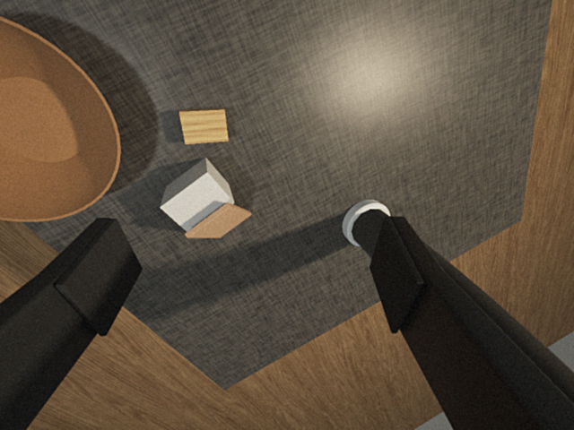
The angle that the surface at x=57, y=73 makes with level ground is 51°.
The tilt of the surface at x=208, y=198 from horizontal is 0°.
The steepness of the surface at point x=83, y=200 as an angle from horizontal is 61°.
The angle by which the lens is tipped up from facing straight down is 32°.
